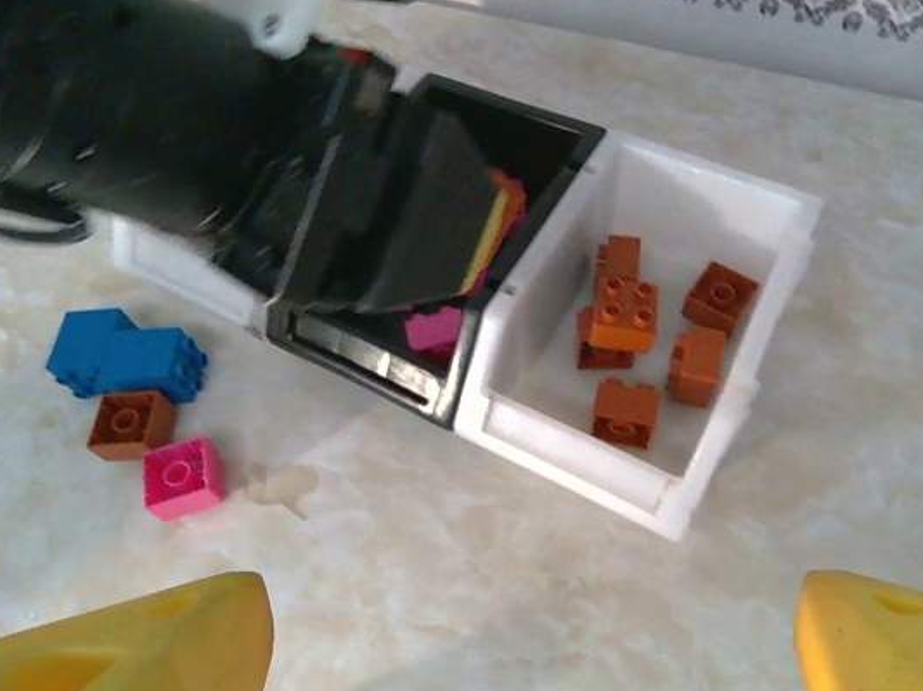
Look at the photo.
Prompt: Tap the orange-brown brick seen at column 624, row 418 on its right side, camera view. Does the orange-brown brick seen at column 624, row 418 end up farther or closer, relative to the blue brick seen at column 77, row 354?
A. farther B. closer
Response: B.

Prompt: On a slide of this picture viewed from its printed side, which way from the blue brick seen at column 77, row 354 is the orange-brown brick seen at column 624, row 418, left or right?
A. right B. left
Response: A.

